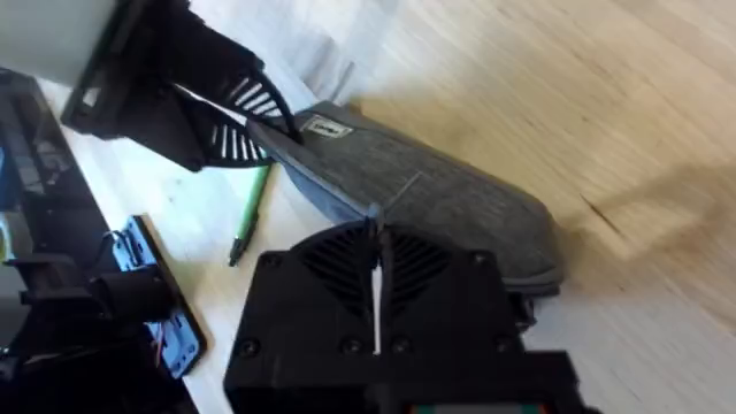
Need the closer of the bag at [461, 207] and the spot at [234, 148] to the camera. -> the bag at [461, 207]
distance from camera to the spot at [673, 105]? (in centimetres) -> The depth is 23.4 cm.
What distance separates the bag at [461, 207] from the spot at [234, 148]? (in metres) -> My estimate is 0.160 m.
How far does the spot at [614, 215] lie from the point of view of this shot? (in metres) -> It's roughly 0.250 m from the lens.
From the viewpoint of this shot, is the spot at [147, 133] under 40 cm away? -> yes
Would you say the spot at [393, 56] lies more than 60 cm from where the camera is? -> no
